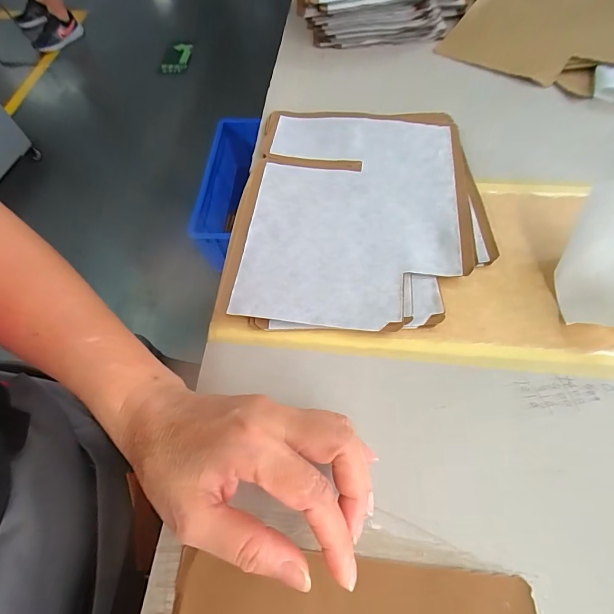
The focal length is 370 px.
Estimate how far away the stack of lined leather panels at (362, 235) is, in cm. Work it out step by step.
Edge pixels: (240, 255), (498, 253)
Physical span ≈ 22.8 cm
Apparent span = √((498 − 240)² + (255 − 253)²) = 258 px
Distance from the camera = focal length × physical span / apparent span = 370 × 22.8 / 258 = 32.7 cm
